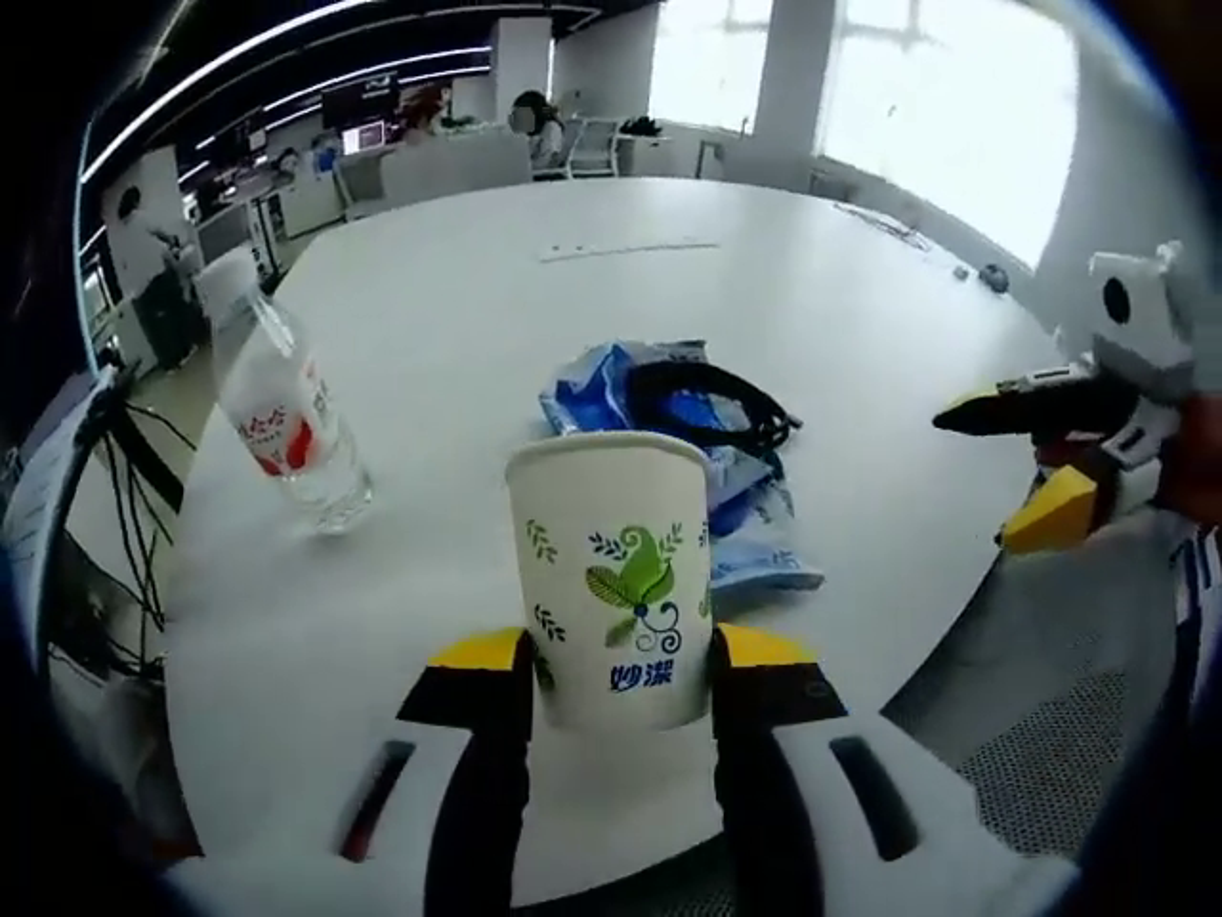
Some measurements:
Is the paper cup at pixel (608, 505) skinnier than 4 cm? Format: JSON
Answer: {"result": false}
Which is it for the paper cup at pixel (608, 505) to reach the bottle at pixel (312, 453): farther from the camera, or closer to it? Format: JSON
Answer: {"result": "farther"}
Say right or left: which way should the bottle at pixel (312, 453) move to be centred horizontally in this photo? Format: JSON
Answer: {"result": "right"}
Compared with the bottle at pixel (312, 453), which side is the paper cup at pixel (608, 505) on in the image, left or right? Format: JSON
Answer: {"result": "right"}
